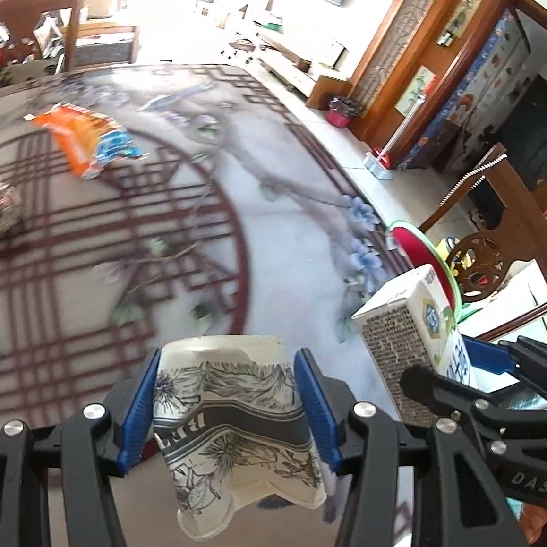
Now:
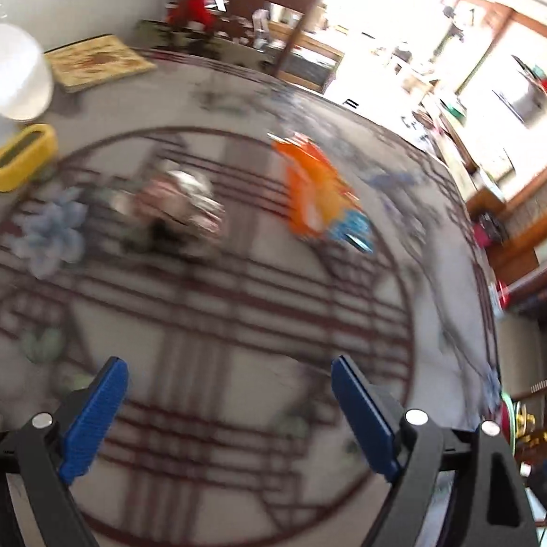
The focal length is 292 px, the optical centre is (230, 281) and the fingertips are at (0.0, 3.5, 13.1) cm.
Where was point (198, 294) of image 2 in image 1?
[21, 255]
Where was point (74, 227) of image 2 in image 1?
out of view
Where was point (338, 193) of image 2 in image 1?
[95, 128]
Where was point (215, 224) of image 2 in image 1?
[6, 198]
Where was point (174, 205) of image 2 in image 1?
out of view
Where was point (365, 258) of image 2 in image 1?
[151, 164]
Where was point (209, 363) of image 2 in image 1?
[43, 297]
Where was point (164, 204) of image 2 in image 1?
out of view
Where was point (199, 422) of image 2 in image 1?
[52, 345]
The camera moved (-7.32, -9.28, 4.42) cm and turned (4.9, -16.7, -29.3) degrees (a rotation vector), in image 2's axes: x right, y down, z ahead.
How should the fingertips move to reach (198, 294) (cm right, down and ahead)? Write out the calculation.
Same point in image 1: (21, 255)
Lens distortion: too large to triangulate
Estimated depth ≈ 23.1 cm
Right of the camera = (x − centre x) × depth / focal length = (198 − 230) × 23.1 / 292 = -2.5 cm
Down from the camera = (y − centre y) × depth / focal length = (294 − 281) × 23.1 / 292 = 1.0 cm
From the fingertips = (right, down, depth) − fingertips = (-2.5, 1.0, 23.1) − (0.0, 3.5, 13.1) = (-2.5, -2.5, 10.0) cm
Between the fingers? no
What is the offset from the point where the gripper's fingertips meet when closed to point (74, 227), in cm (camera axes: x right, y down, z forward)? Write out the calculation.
Same point in image 1: out of view, so can't triangulate
Estimated depth ≈ 22.9 cm
Right of the camera ≈ -13.9 cm
Down from the camera ≈ -4.8 cm
From the fingertips = (right, down, depth) − fingertips = (-13.9, -4.8, 22.9) − (0.0, 3.5, 13.1) = (-13.9, -8.3, 9.8) cm
Between the fingers? no
